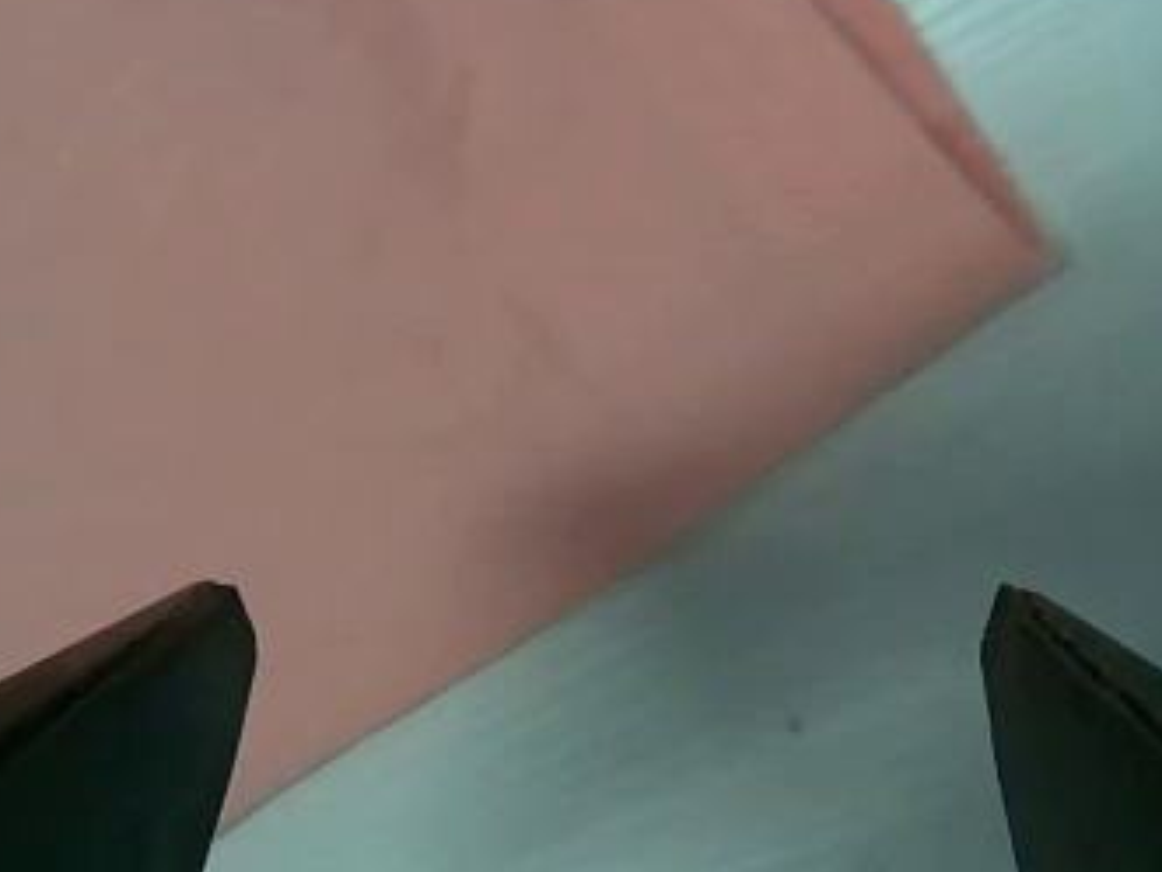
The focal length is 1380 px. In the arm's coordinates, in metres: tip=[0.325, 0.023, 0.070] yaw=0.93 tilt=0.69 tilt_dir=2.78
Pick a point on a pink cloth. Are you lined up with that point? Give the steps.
Pink cloth: pixel (239, 99)
Where the gripper would land, going straight down: (716, 499)
Gap right in the picture ≈ -0.072 m
Gap up in the picture ≈ 0.058 m
Picture right, in the arm's axes = (cos(yaw), sin(yaw)) = (cos(0.93), sin(0.93)) = (0.598, 0.802)
Picture up, in the arm's axes = (-sin(yaw), cos(yaw)) = (-0.802, 0.598)
Move = gap right × picture right + gap up × picture up = -0.072 × (0.598, 0.802) + 0.058 × (-0.802, 0.598) = (-0.090, -0.023) m
New position = tip + move = (0.325, 0.023) + (-0.090, -0.023) = (0.235, 0.000) m
Length of the move = √((-0.090)² + (-0.023)²) = 0.093 m
Lined up (within 0.02 m)? 0.093 ≥ 0.02, so no
